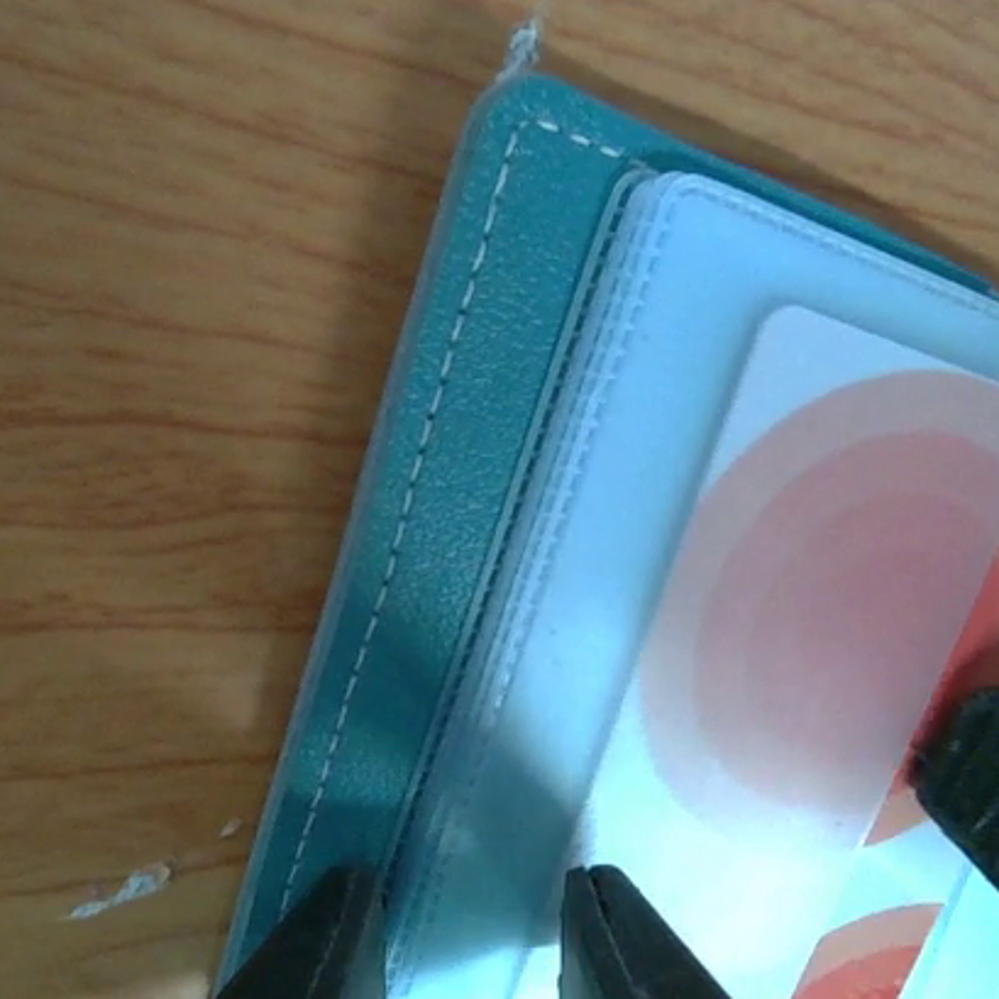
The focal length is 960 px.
Q1. How far is the open wallet seen at (472, 428) from the end of the gripper fingers?
A) 1.9 inches B) 1.3 inches
A1. A

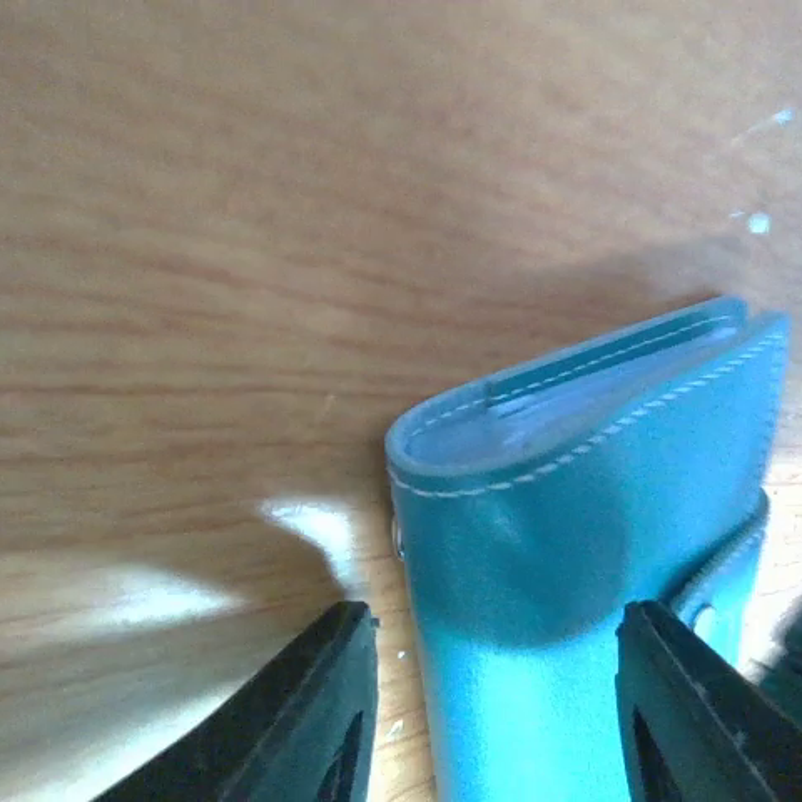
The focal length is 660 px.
Q2. How far is the card holder seen at (600, 518) from the end of the gripper fingers?
A) 0.5 inches B) 2.0 inches C) 1.0 inches
A2. C

